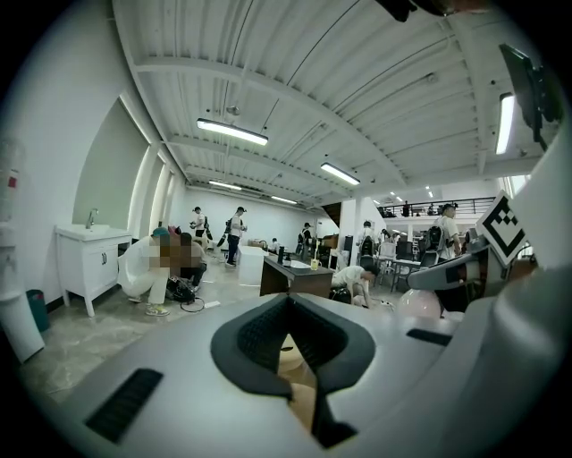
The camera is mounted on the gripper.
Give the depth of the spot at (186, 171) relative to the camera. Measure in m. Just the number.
3.601
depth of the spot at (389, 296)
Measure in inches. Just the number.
90.4
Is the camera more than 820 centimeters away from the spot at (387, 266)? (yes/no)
No.
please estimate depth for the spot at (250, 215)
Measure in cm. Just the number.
472.4
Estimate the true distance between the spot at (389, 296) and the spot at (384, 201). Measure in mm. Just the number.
3344
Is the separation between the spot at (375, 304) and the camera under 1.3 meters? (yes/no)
No.
